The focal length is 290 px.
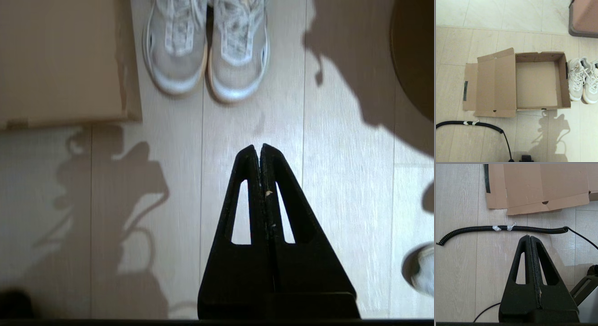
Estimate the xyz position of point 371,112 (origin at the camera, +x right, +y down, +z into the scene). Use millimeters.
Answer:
(352, -113, 637)

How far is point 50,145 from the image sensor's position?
58.3 centimetres

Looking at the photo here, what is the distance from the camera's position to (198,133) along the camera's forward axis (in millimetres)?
609

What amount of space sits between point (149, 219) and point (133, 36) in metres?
0.371

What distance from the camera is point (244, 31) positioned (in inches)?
22.20

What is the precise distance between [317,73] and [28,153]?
613 mm

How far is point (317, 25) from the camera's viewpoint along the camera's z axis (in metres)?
0.626

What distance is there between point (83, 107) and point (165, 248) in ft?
1.063

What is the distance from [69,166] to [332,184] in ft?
1.808

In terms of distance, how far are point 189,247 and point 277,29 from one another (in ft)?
1.640

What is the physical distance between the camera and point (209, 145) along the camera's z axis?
61.1 cm

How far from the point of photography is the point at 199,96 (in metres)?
0.606

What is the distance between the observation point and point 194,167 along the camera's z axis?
61.0cm

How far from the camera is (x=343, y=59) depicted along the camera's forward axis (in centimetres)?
63.1

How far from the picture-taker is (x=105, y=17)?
22.88 inches

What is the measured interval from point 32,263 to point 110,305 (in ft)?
0.568

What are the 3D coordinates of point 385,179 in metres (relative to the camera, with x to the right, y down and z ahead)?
(0.386, 0.038, 0.641)

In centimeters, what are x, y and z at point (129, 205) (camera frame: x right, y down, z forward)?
(-17.6, 8.5, 59.9)
